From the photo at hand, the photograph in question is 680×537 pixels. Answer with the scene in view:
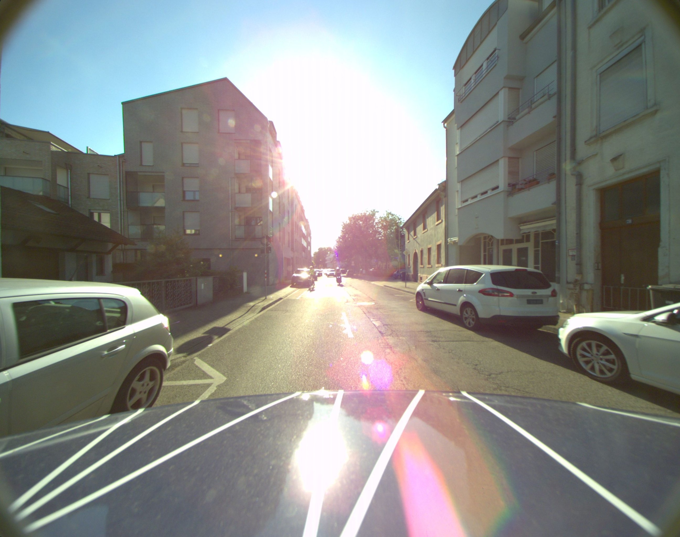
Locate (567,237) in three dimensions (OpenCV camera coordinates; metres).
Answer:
(6.90, -1.02, 7.28)

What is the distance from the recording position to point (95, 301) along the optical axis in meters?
2.56

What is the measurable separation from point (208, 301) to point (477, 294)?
10004 millimetres

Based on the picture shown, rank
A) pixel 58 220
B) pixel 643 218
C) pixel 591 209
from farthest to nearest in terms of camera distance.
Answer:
pixel 58 220 → pixel 591 209 → pixel 643 218

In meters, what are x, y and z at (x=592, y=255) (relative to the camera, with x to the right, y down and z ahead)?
(6.94, -0.43, 6.60)

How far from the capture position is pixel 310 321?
7741 millimetres

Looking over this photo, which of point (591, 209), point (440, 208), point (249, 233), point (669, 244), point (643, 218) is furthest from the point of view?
point (249, 233)

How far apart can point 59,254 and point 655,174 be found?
21278 millimetres

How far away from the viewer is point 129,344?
247 cm

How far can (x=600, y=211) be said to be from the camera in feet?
21.5

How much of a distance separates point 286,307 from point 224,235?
42.3 feet

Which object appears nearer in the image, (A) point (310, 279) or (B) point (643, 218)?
(B) point (643, 218)

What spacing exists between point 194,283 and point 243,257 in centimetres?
1190

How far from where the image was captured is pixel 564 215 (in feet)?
24.1

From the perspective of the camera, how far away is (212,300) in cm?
1042

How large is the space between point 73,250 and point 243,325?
11.3 metres

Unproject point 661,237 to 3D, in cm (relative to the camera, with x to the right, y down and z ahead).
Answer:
(700, -73, 522)

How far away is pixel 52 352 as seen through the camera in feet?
7.02

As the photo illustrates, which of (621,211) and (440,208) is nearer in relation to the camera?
(621,211)

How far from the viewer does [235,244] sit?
20.3 metres

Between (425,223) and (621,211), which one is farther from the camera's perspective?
(425,223)

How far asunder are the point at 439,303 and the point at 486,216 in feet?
18.7

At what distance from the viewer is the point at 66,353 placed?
6.94ft
